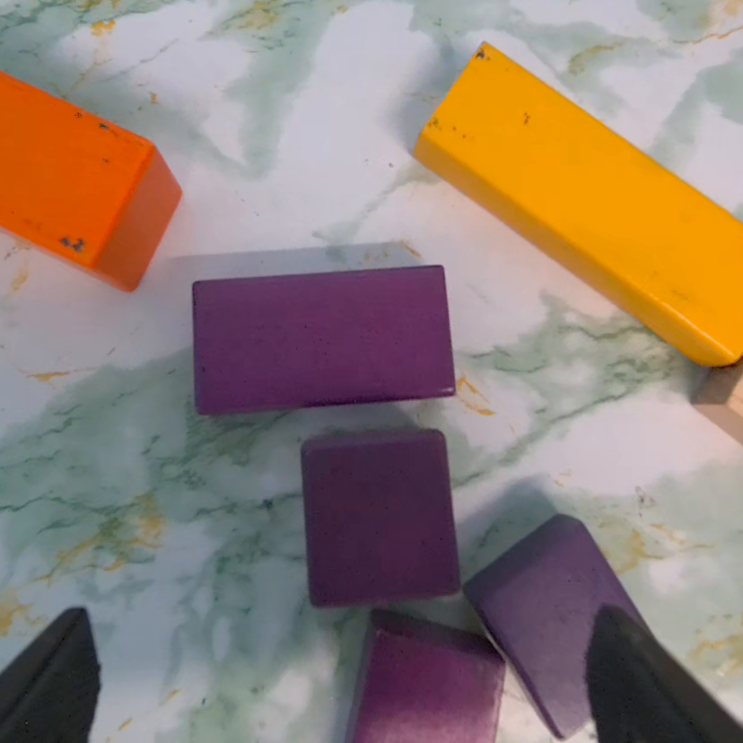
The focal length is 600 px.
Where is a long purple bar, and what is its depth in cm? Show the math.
Pixel: (298, 339)
Edges: (195, 348), (449, 332)
Apparent size = sqrt((449 - 195)**2 + (348 - 332)**2) = 255 px
Actual size ~ 5.9 cm
Distance = focal length * actual size / apparent size = 600 * 5.9 / 255 = 13.9 cm
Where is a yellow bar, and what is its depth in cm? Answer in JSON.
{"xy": [598, 205], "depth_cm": 14.7}
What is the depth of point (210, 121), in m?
0.163
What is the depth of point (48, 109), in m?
0.130
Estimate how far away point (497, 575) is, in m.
0.134
